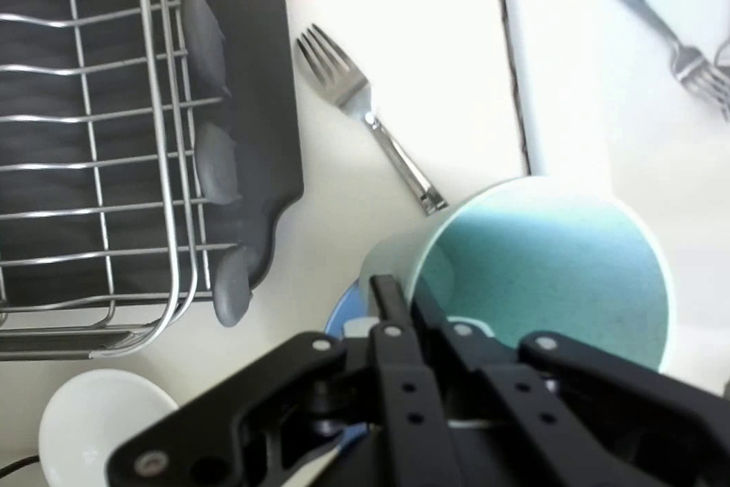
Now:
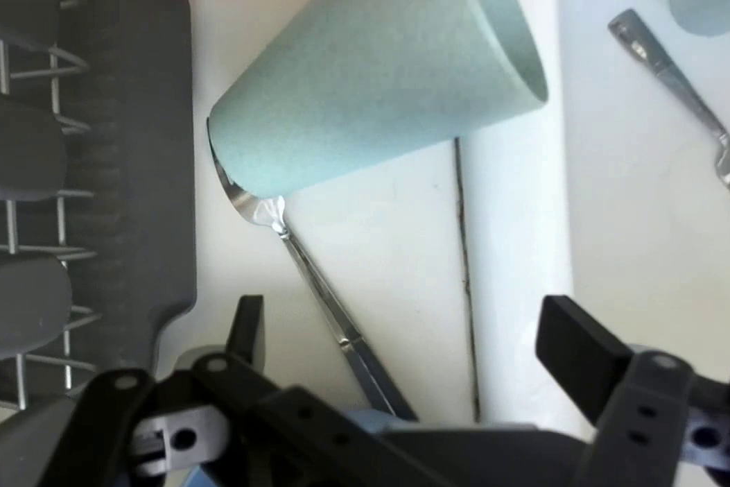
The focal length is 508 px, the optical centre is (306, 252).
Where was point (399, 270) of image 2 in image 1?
[470, 143]
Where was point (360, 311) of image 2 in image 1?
[440, 181]
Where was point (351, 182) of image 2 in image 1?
[424, 78]
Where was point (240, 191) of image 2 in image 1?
[332, 96]
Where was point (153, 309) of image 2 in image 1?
[267, 202]
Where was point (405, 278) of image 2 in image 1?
[475, 149]
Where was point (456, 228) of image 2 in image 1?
[512, 103]
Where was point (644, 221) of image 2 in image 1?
[621, 117]
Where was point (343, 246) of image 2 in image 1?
[422, 131]
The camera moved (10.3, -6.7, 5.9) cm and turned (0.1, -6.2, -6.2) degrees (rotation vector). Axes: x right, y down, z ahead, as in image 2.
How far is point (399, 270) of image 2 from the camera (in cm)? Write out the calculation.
In image 1: (470, 143)
Lens distortion: small
Corrected for the turn = (470, 143) rotated by (-0.1, 6.2, 6.2) degrees = (544, 161)
Disparity in x = 544 - 399 = 145 px
Pixels from centre = 544 - 306 = 238 px
Depth = (focal length * move right - pixels from centre * move ahead) / disparity = (508 * 10.3 - 238 * 5.9) / 145 = (5232.4 - 1404.2) / 145 = 3828.2 / 145 = 26.4 cm
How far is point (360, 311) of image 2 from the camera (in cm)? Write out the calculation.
In image 1: (440, 181)
Lens distortion: small
Corrected for the turn = (440, 181) rotated by (-0.1, 6.2, 6.2) degrees = (508, 198)
Disparity in x = 508 - 360 = 148 px
Pixels from centre = 508 - 306 = 202 px
Depth = (focal length * move right - pixels from centre * move ahead) / disparity = (508 * 10.3 - 202 * 5.9) / 148 = (5232.4 - 1191.8) / 148 = 4040.6 / 148 = 27.3 cm
